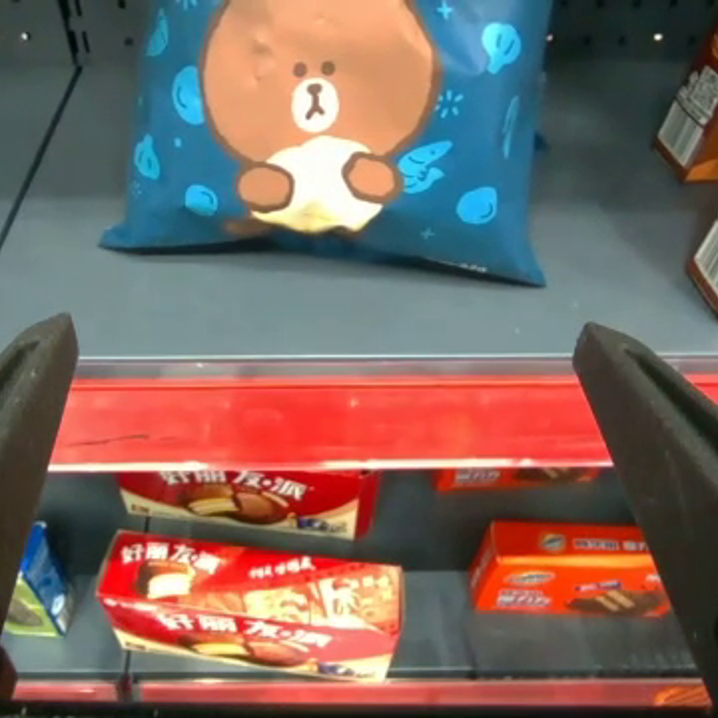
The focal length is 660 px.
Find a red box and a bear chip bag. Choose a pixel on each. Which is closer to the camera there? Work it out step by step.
Red box: at (232, 605), depth ≈ 53.9 cm
Bear chip bag: at (338, 112), depth ≈ 25.1 cm
Compare the depths: 25.1 < 53.9
Answer: bear chip bag
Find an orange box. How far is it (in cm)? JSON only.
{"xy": [573, 569], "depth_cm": 60.4}
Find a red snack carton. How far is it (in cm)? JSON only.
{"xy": [519, 481], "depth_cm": 66.4}
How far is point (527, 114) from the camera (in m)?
0.269
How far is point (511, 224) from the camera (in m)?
0.283
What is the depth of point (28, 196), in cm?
36.4
